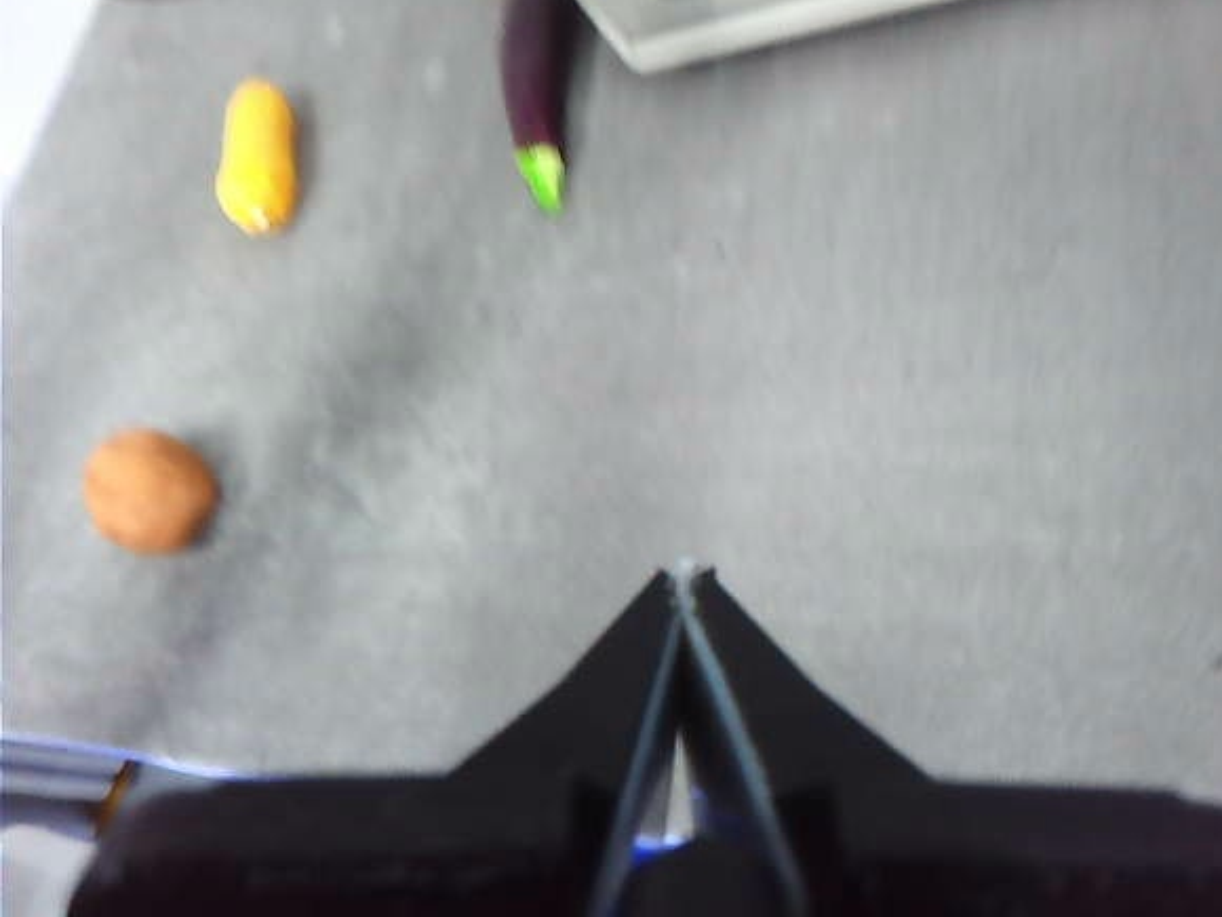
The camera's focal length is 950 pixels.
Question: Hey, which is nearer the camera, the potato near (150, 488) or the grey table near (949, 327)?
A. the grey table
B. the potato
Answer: A.

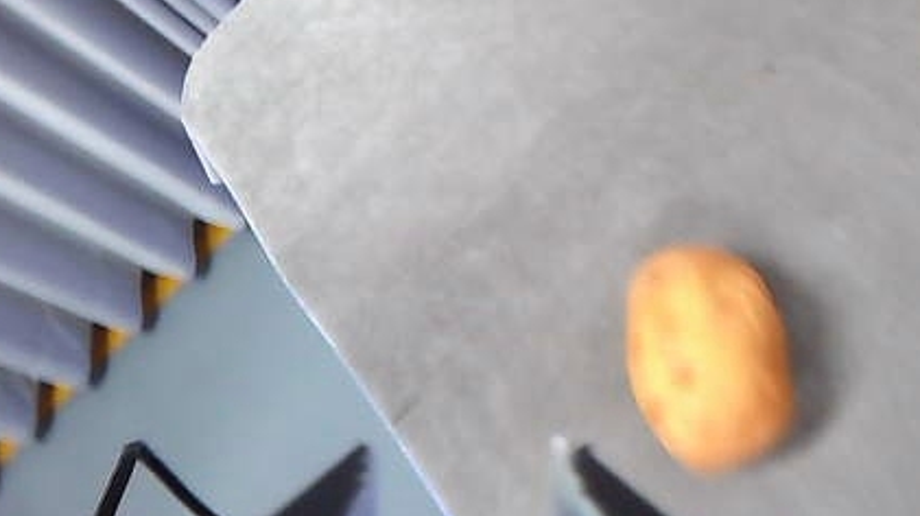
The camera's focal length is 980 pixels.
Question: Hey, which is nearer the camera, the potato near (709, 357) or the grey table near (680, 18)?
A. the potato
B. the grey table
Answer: A.

